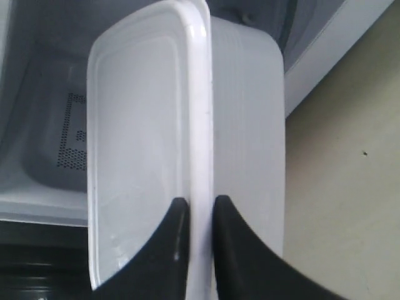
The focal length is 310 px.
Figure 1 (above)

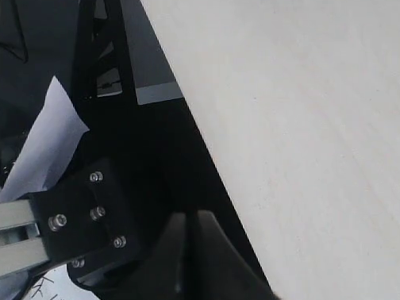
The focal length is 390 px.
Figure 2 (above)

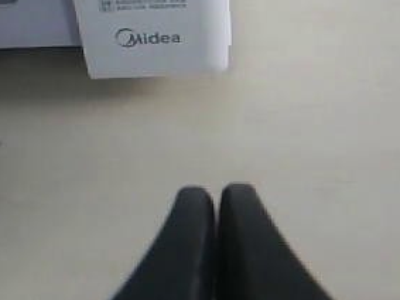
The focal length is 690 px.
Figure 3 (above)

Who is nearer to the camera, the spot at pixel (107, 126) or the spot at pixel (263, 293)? The spot at pixel (263, 293), it seems.
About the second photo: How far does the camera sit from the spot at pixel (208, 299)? 7.4 centimeters.
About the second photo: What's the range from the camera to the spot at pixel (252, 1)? Maybe 29.4 centimeters.
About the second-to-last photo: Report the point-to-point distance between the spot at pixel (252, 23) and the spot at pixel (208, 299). Roughly 25.5 centimeters.
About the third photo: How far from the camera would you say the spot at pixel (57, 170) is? Its depth is about 37.7 centimeters.
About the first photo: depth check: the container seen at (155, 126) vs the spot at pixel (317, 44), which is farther My answer is the spot at pixel (317, 44).
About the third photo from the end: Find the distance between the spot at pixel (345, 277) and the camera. Close to 20.9 centimeters.
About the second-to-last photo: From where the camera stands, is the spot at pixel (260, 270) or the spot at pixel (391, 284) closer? The spot at pixel (391, 284).
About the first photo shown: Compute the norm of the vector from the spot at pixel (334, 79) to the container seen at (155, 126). It's about 17.3 centimeters.
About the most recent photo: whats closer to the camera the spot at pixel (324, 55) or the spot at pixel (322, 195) The spot at pixel (322, 195), by the look of it.
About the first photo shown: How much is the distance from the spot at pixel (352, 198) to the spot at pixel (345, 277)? Approximately 5.3 centimeters.
